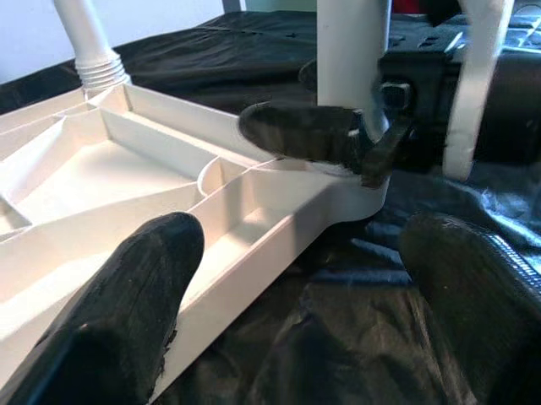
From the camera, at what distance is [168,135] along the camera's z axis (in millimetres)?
261

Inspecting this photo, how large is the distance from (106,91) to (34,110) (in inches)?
2.73

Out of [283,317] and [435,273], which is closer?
[435,273]

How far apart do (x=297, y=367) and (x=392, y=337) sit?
42 millimetres

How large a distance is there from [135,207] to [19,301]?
0.243 ft

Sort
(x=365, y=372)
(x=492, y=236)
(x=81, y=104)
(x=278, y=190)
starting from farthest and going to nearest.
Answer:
(x=81, y=104), (x=278, y=190), (x=365, y=372), (x=492, y=236)

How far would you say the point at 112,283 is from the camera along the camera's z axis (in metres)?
0.063

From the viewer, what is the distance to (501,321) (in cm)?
6.3

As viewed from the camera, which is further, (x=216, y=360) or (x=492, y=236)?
(x=216, y=360)

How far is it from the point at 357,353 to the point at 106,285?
0.369 ft

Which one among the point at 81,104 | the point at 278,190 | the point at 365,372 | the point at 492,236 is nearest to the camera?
the point at 492,236

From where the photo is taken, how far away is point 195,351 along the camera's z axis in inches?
5.81

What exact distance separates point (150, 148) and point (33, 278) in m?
0.131

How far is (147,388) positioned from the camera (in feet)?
0.231

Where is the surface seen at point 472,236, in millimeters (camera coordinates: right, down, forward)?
(44, 7, 75)

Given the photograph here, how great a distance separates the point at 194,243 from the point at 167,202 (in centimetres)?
12.0

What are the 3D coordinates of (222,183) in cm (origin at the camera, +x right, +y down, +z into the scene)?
(-3.2, -1.3, 22.7)

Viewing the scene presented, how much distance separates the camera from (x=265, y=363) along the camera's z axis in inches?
5.69

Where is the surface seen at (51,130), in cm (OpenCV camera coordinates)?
(-19.3, -6.4, 30.2)

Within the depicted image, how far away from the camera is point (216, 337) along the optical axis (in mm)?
156

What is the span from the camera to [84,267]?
191 millimetres

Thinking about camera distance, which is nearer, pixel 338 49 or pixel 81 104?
pixel 338 49

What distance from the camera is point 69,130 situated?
12.23 inches
